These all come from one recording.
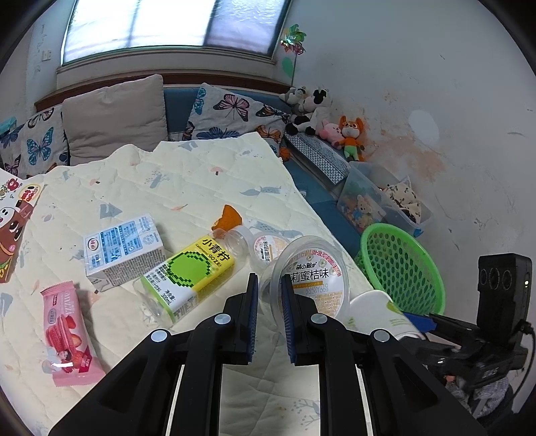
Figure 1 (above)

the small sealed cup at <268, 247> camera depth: 27.3 cm
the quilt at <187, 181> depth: 38.0 cm
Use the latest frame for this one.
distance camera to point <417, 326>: 16.3 cm
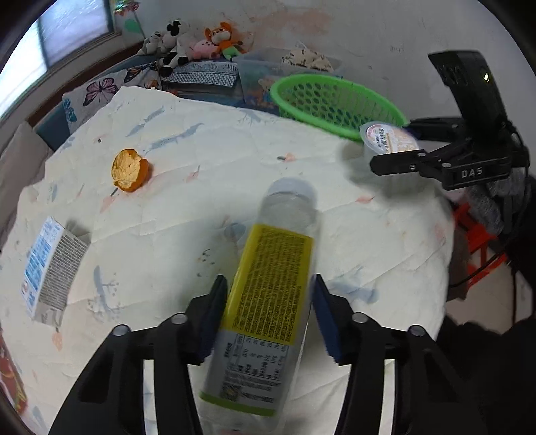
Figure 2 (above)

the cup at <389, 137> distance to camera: 16.6 cm
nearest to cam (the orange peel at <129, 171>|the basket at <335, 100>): The orange peel
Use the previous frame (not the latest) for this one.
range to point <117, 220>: 27.0 cm
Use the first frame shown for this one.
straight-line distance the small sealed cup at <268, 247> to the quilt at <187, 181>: 22.4 cm
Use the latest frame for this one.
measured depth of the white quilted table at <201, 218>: 18.4 cm
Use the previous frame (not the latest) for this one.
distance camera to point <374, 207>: 81.1 cm
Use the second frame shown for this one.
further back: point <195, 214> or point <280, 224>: Point <195, 214>
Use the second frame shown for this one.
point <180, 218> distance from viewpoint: 18.3 cm
